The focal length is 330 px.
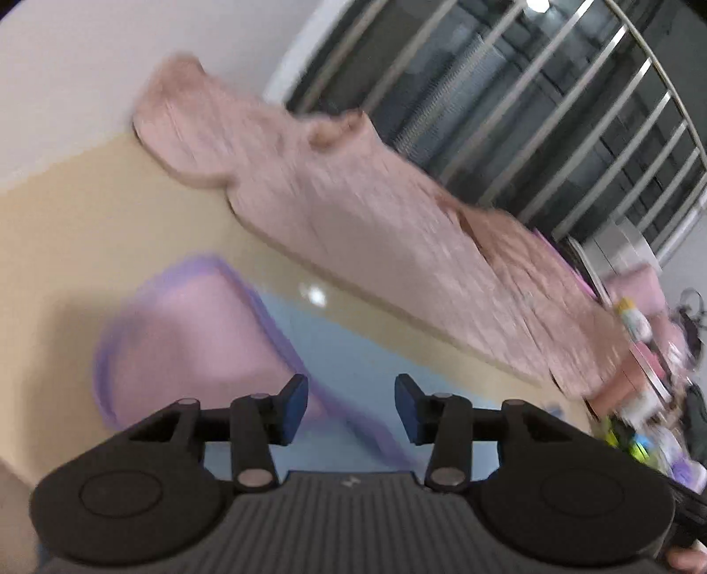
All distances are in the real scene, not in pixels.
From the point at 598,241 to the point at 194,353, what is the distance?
1.066 metres

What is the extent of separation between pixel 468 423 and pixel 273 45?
32.11 inches

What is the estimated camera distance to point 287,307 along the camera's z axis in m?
0.255

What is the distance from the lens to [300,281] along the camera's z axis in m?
0.288

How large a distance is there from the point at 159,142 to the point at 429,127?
67.8 cm

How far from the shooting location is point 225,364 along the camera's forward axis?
0.189 metres

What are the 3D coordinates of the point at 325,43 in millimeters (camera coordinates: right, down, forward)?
(-73, -675, 672)

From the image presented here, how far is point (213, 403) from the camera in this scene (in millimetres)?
166

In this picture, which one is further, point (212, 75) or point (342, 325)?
point (212, 75)

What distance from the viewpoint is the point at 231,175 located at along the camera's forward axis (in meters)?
0.328

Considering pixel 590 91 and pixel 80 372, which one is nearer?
pixel 80 372

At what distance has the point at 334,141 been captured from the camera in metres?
0.642

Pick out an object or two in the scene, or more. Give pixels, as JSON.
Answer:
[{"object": "beige table", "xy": [66, 247]}]

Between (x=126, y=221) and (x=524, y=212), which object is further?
(x=524, y=212)

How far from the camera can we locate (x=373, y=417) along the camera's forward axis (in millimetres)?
223

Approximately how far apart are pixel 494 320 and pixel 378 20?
774mm

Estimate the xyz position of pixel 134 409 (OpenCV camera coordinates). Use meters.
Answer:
(-0.111, 0.054, 0.136)

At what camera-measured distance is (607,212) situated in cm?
80.6
